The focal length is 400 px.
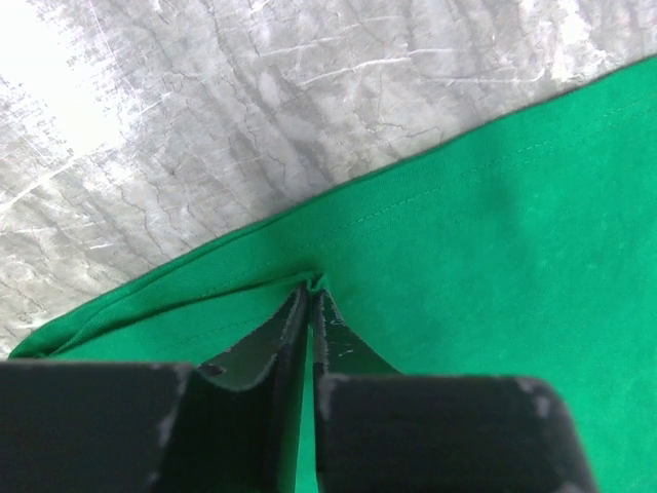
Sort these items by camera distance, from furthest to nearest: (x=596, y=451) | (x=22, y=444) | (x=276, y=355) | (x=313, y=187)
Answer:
(x=596, y=451)
(x=313, y=187)
(x=276, y=355)
(x=22, y=444)

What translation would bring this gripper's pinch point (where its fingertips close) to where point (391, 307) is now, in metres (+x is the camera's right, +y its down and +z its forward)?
(0.033, 0.007, 0.018)

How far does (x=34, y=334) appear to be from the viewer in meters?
0.138

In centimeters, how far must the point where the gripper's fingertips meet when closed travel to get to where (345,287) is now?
1.6

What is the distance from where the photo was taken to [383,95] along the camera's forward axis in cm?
12.8

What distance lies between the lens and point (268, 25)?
113 millimetres

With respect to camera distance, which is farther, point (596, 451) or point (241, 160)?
point (596, 451)

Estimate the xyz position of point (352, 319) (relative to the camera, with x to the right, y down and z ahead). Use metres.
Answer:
(0.011, 0.029, 0.166)

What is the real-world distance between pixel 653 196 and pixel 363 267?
0.429ft

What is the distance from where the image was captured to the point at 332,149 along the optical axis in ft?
0.437

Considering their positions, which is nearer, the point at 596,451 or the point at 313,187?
the point at 313,187

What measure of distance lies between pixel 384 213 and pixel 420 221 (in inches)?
0.60

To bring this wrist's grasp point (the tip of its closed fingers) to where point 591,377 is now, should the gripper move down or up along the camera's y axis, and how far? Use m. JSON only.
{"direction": "down", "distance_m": 0.053}

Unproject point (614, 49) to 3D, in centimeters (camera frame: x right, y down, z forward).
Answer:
(10.0, -6.9, 13.8)

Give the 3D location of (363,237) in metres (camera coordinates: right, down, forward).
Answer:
(0.014, -0.004, 0.149)

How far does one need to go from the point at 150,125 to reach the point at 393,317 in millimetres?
116

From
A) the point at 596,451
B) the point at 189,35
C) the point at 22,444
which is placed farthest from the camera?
the point at 596,451

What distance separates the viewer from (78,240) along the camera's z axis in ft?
0.422

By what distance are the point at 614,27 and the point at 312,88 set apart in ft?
0.345

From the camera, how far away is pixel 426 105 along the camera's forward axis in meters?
0.133

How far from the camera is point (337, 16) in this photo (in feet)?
0.379

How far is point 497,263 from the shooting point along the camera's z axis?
0.169 m

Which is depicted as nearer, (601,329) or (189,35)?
(189,35)

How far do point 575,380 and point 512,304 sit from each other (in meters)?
0.079

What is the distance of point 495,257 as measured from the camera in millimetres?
167

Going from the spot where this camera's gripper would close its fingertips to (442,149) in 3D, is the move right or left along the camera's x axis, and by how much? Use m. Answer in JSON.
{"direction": "right", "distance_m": 0.046}
